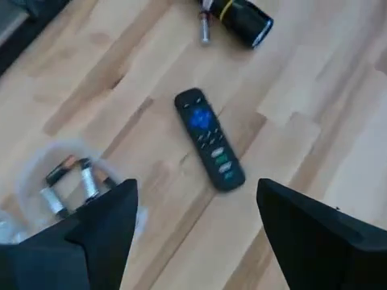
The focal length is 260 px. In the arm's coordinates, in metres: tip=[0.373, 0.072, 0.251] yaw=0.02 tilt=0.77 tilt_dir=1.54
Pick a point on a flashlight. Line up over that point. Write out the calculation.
Flashlight: pixel (243, 21)
Where the gripper would land: (176, 238)
Gap right in the image: about 0.084 m
Gap up in the image: about 0.262 m
Image right, in the arm's axes = (cos(yaw), sin(yaw)) = (cos(0.02), sin(0.02)) = (1.000, 0.020)
Image up, in the arm's axes = (-sin(yaw), cos(yaw)) = (-0.020, 1.000)
Move = gap right * image right + gap up * image up = 0.084 * (1.000, 0.020) + 0.262 * (-0.020, 1.000) = (0.079, 0.264) m
New position = tip + move = (0.373, 0.072) + (0.079, 0.264) = (0.452, 0.336) m
Distance to move = sqrt(0.079^2 + 0.264^2) = 0.276 m
Lined up to begin with (within 0.02 m)? 0.276 >= 0.02, so no
